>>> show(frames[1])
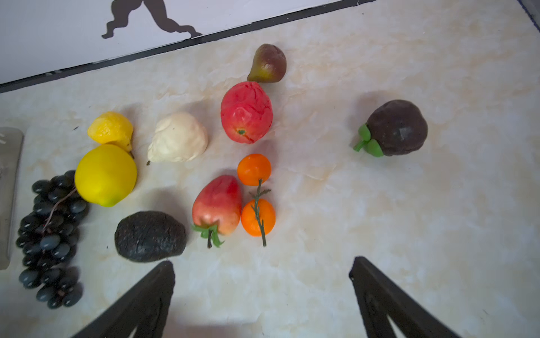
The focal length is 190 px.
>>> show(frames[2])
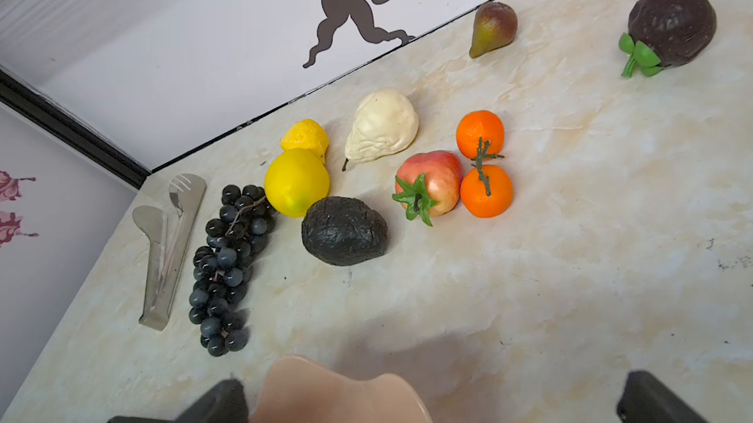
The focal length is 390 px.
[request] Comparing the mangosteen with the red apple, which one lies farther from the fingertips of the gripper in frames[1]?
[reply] mangosteen
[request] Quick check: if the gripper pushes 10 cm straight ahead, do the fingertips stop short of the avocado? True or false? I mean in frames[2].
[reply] True.
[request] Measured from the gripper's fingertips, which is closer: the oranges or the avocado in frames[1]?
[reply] oranges
